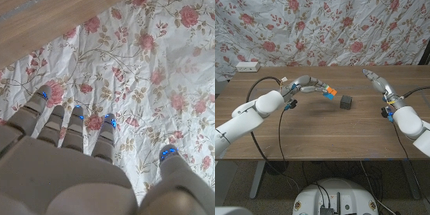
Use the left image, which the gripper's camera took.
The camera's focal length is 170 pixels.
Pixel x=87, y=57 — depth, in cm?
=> About 60.2 cm
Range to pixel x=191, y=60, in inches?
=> About 26.8 in
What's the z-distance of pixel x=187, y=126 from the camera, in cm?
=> About 68.7 cm
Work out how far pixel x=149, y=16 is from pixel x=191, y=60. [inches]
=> About 8.4 in
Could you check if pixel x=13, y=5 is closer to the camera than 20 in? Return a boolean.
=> True
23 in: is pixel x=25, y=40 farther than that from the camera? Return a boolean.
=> False
